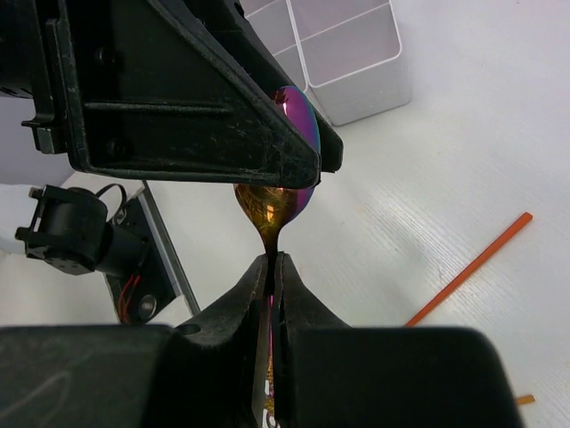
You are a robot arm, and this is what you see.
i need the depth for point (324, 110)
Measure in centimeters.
38.2
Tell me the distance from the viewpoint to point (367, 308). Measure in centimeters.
31.8
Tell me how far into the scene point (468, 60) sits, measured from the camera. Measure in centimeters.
36.3
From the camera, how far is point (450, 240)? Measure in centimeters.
30.6
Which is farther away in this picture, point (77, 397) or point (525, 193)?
point (525, 193)
